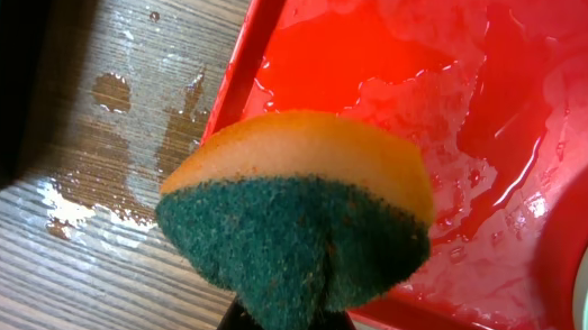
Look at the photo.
<question>Compute the depth of the green-and-orange sponge at [300, 234] in camera coordinates. Report lengths in inches.</question>
<answer>2.7 inches</answer>
<question>Which has the lower depth value, the spot at pixel [130, 8] or the spot at pixel [328, 243]?</question>
<answer>the spot at pixel [328, 243]</answer>
<question>Which is closer to where the photo was taken from, the spot at pixel [536, 43] or the spot at pixel [451, 306]?</question>
<answer>the spot at pixel [536, 43]</answer>
<question>Which lies at the greater depth: the spot at pixel [586, 245] or the spot at pixel [369, 186]?</question>
<answer>the spot at pixel [586, 245]</answer>
